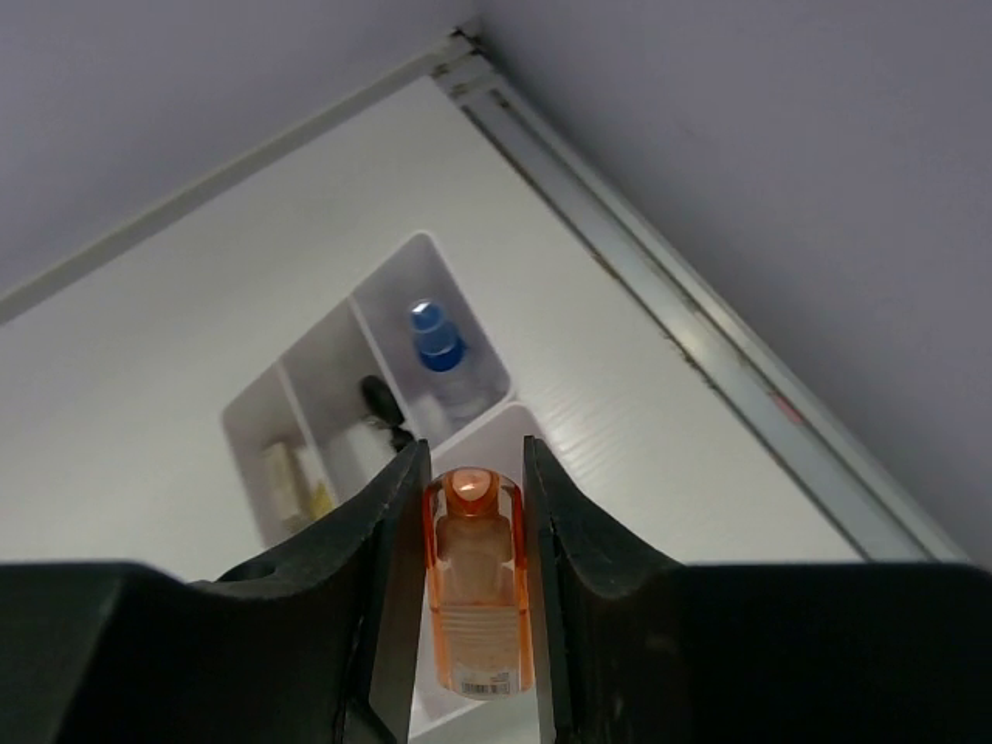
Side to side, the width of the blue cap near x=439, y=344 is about 2.0 centimetres.
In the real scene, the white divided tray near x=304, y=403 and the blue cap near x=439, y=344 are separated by 8.3 centimetres, point to point.
